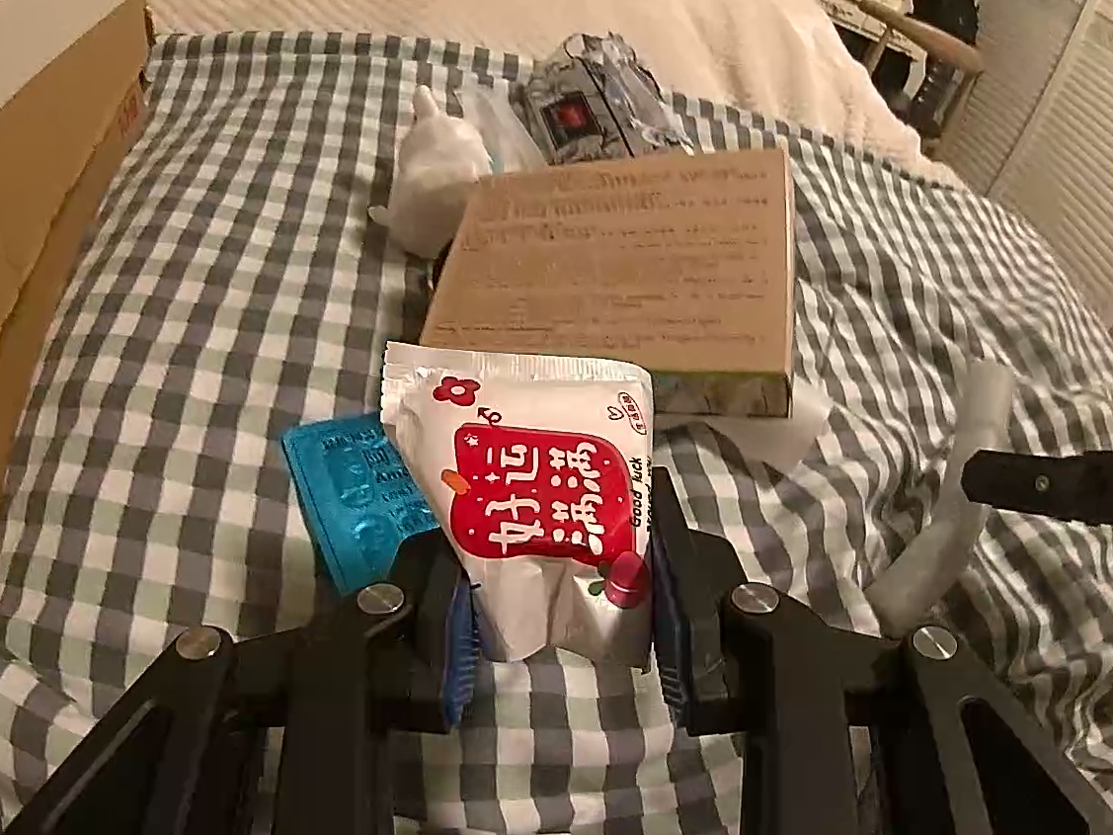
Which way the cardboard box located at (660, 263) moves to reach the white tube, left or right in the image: right.
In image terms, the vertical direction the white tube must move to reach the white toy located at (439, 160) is up.
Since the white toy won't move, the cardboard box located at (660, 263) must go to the left in the image to meet it.
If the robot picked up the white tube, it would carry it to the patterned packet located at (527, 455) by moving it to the left in the frame.
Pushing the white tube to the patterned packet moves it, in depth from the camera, closer
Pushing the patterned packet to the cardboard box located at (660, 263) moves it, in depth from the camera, farther
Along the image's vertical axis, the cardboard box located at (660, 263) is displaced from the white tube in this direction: up.
